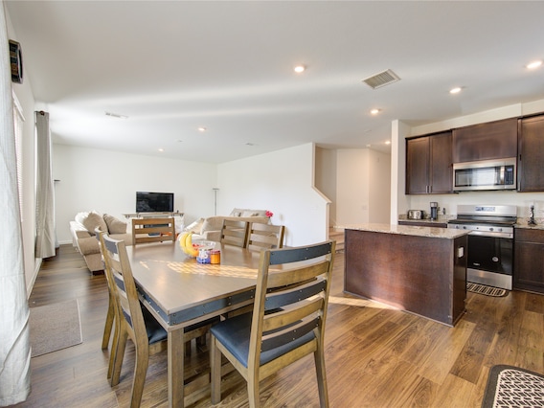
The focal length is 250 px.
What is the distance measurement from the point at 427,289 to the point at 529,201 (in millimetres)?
2539

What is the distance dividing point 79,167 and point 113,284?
22.6 feet

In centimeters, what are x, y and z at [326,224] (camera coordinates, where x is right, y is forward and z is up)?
(123, 551, -46)

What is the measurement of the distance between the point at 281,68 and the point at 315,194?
11.5ft

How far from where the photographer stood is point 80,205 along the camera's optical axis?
683 centimetres

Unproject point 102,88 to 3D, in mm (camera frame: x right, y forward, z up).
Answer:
(-2143, 3198, 1470)

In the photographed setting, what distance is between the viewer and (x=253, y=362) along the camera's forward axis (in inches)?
43.6

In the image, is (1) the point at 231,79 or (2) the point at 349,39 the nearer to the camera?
(2) the point at 349,39

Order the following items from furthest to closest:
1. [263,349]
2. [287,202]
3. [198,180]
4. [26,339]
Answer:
[198,180]
[287,202]
[26,339]
[263,349]

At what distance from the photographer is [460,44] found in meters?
2.13

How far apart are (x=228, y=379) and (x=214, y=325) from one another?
0.51 meters

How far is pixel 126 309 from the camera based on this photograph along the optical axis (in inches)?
55.3

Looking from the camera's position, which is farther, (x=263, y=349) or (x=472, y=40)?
(x=472, y=40)

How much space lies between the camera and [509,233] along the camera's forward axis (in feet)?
10.5

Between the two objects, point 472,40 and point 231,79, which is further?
point 231,79

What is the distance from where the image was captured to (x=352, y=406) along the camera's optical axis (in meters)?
1.46

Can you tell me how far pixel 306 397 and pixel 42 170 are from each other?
175 inches

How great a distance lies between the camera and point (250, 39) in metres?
2.16

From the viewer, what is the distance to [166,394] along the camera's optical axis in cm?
157

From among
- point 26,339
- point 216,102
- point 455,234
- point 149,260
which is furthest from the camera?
point 216,102

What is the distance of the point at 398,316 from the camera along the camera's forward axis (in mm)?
2549

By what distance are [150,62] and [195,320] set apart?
8.50 ft

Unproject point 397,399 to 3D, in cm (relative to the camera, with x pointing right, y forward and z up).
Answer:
(78, 149, -121)
